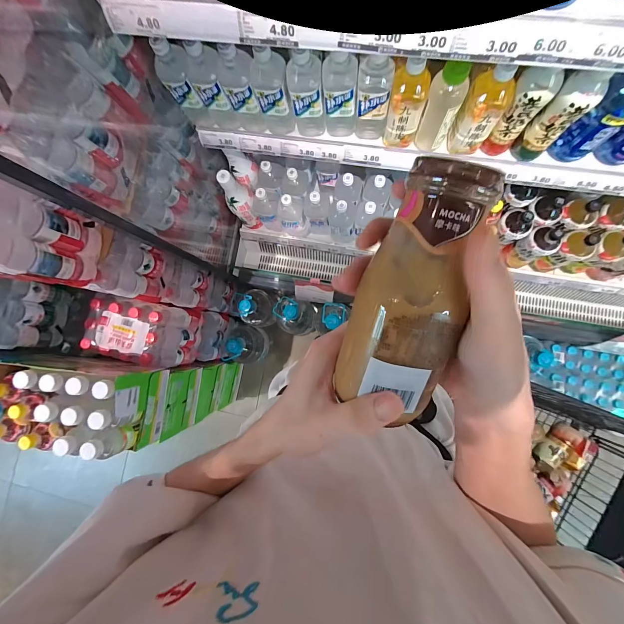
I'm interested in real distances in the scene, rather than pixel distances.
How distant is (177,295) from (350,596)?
87.3cm

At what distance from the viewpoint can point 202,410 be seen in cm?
111.9

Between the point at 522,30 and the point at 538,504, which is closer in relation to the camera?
the point at 538,504

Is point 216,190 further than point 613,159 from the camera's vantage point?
Yes

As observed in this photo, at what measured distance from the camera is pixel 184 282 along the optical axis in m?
0.923

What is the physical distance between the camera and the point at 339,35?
1.397 feet

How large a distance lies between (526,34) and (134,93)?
0.649m

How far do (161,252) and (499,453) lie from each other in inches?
32.20

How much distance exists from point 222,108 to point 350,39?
1.145ft

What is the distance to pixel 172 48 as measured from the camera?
564 millimetres

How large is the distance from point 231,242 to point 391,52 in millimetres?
801

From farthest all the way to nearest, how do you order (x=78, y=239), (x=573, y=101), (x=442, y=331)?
1. (x=78, y=239)
2. (x=573, y=101)
3. (x=442, y=331)

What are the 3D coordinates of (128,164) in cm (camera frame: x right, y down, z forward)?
(-37.3, -29.9, 62.2)

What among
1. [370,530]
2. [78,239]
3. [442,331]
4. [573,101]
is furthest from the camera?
[78,239]

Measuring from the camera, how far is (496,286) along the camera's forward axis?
0.136 m

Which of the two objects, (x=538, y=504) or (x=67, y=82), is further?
(x=67, y=82)

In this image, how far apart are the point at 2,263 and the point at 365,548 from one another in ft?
2.134

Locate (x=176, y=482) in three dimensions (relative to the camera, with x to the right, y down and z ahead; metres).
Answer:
(-0.143, 0.180, 0.321)

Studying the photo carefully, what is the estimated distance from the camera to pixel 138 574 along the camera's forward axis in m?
0.210

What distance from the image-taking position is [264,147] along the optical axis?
0.736 metres

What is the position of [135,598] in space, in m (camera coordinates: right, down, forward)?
(-0.112, 0.181, 0.193)

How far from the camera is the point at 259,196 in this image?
887mm

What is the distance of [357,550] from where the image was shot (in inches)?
9.04
